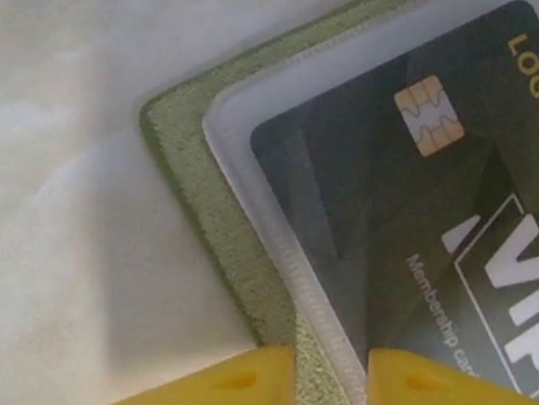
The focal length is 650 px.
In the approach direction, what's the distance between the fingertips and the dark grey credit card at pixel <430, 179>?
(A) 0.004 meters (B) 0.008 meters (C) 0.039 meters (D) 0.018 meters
(D)
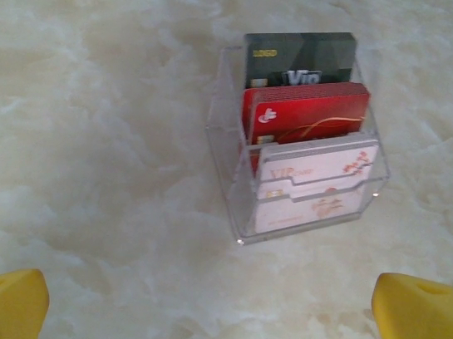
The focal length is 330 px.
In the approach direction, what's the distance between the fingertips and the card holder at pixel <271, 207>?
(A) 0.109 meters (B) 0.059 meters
(A)
